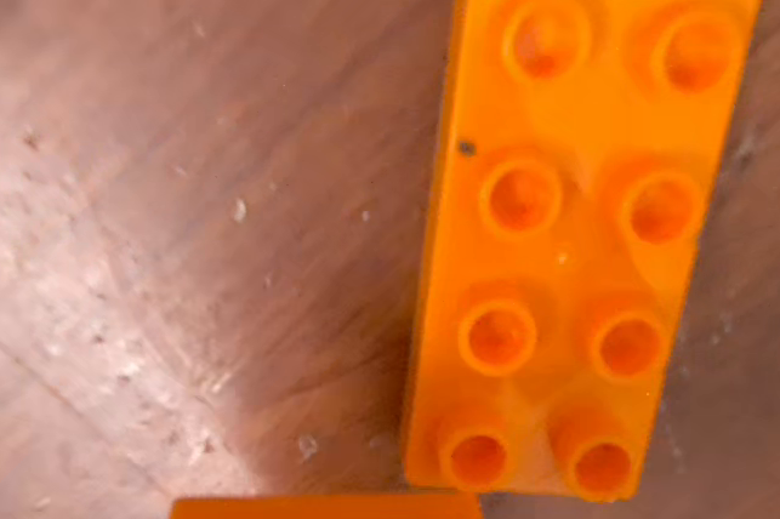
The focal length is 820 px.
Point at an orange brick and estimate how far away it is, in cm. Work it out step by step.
Position in the image: (593, 73)
Opposite edges: (430, 208), (695, 245)
Apparent size = sqrt((695 - 430)**2 + (245 - 208)**2) = 268 px
Real size ~ 3.0 cm
Depth = focal length * real size / apparent size = 820 * 3.0 / 268 = 9.2 cm
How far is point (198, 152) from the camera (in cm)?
10.0
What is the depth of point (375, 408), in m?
0.11
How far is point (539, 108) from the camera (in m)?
0.09
